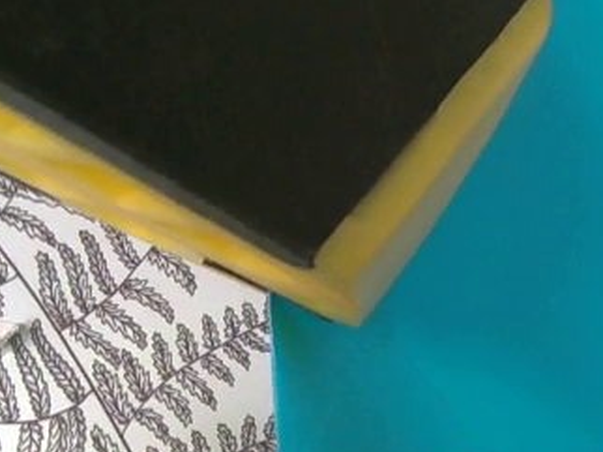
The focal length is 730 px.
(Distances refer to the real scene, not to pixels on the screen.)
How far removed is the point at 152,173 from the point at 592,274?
10.1 centimetres

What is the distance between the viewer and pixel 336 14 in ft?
0.150

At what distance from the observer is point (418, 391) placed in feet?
0.368

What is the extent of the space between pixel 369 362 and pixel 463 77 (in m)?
0.064

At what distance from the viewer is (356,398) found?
107 millimetres

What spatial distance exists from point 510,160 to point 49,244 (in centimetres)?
8.3

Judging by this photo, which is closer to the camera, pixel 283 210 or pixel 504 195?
pixel 283 210

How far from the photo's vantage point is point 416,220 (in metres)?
0.060

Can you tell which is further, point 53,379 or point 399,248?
point 53,379

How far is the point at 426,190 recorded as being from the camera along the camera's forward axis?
0.056 metres

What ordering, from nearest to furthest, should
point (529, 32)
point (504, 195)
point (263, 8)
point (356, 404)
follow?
point (263, 8)
point (529, 32)
point (356, 404)
point (504, 195)

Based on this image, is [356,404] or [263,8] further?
[356,404]

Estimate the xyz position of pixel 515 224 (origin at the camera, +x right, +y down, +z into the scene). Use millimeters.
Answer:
(38, 0, 126)

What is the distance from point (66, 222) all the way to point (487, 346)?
77 mm

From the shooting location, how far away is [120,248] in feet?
0.431

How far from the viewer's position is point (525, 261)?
0.123 meters

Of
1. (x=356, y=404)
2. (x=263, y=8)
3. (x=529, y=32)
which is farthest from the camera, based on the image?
(x=356, y=404)

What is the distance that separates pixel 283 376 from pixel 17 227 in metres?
0.060

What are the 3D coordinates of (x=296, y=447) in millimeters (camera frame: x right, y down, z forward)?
(-1, 29, 95)

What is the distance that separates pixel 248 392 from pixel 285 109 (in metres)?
0.083

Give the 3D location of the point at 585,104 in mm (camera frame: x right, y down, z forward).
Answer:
(54, -23, 136)

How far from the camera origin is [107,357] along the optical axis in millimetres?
122

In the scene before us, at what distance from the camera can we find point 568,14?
0.146 metres
